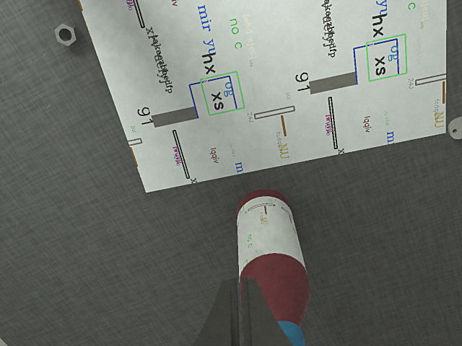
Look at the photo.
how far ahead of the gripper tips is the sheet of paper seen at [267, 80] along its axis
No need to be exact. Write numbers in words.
Twenty-eight centimetres
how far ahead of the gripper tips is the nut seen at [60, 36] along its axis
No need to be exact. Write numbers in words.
Twenty-eight centimetres
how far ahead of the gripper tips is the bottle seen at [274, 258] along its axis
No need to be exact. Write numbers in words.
Seventeen centimetres
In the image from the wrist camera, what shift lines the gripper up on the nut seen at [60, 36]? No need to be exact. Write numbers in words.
Left: fourteen centimetres, up: three centimetres
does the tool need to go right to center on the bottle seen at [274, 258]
Yes
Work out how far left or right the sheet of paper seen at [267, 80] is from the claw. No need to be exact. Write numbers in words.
Right: three centimetres
